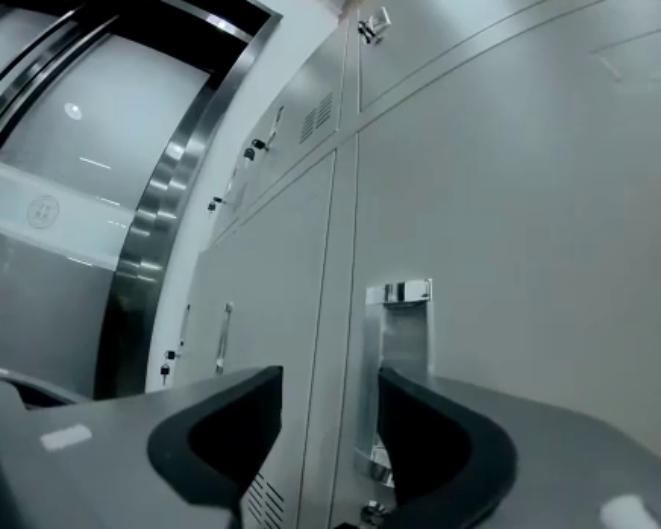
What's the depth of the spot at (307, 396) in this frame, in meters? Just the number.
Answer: 0.153
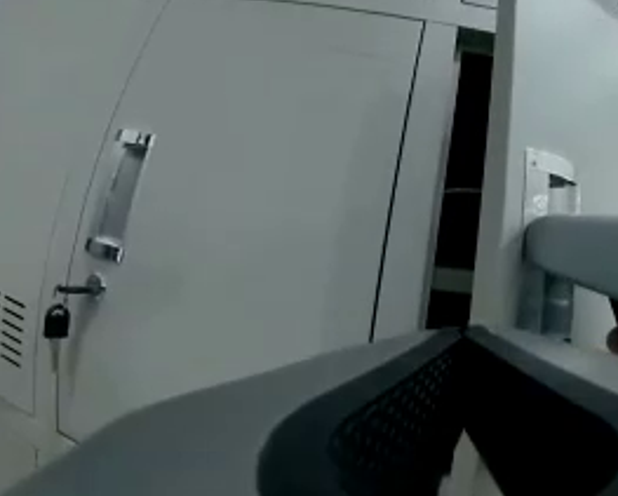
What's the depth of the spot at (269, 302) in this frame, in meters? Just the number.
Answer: 0.271
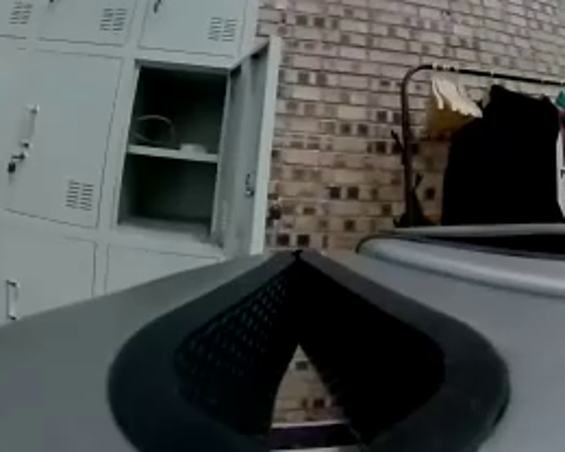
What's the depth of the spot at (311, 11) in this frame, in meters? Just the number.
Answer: 1.102
